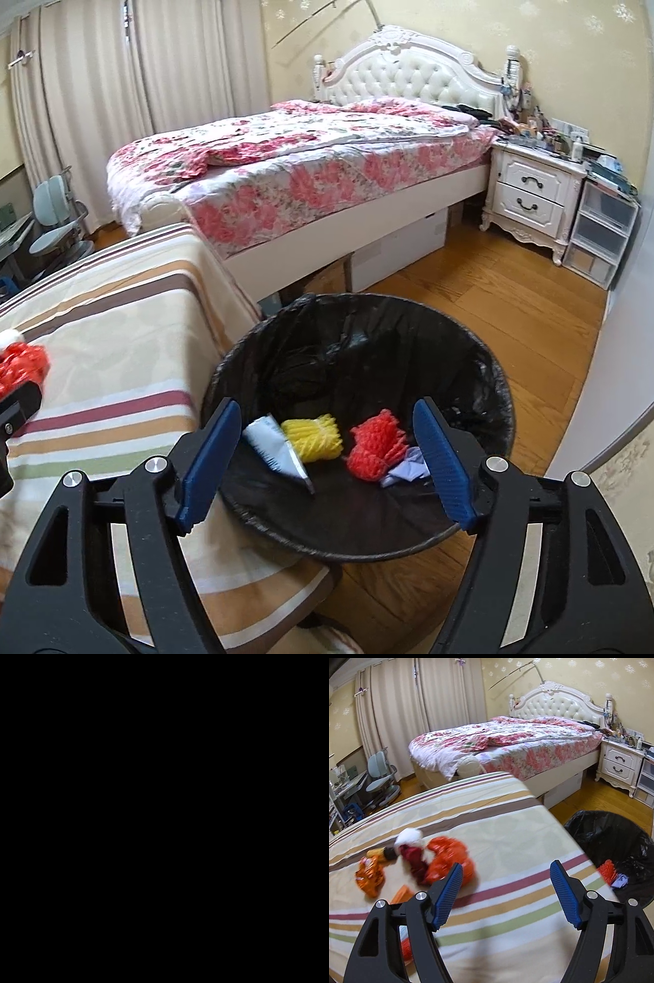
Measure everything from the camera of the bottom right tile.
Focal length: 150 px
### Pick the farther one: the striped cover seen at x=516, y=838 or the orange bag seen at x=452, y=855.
striped cover

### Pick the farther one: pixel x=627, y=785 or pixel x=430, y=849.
pixel x=627, y=785

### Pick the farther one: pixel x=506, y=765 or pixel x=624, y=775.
pixel x=624, y=775

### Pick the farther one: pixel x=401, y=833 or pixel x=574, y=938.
pixel x=401, y=833

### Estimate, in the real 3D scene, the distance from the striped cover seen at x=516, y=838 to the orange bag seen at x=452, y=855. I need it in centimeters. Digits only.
9.7

